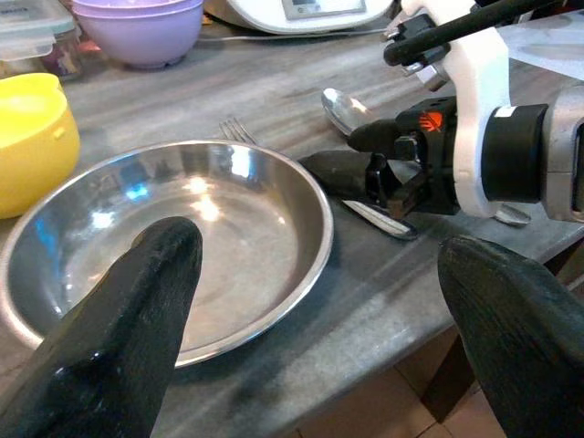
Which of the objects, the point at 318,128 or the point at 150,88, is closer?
the point at 318,128

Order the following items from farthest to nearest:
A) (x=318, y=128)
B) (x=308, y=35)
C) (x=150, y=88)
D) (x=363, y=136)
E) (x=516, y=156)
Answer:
(x=308, y=35), (x=150, y=88), (x=318, y=128), (x=363, y=136), (x=516, y=156)

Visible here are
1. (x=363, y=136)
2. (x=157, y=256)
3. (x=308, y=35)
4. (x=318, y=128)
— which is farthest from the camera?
(x=308, y=35)

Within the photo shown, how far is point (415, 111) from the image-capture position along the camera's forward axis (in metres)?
0.19

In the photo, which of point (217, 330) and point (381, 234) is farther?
point (381, 234)

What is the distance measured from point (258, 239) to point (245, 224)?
0.052 feet

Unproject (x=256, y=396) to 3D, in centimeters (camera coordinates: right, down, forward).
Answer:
(-1.7, 7.5, 15.6)

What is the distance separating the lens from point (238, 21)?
486mm

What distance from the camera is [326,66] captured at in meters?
0.43

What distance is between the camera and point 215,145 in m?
0.24

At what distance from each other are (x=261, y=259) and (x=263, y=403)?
0.08 meters

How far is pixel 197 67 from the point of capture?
1.406ft

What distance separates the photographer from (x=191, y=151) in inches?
9.61

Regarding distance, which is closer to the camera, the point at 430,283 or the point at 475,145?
the point at 475,145

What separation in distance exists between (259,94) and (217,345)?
0.963 ft

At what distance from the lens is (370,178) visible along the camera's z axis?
0.20 meters

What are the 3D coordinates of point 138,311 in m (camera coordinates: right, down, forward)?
(-0.027, 0.016, 0.063)

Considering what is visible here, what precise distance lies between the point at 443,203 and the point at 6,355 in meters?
0.22

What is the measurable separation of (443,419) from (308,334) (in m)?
0.81

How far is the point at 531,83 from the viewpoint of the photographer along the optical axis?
1.287 feet

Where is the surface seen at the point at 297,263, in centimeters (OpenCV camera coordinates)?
(0.1, 2.4, 20.1)

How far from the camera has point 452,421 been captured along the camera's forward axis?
32.21 inches
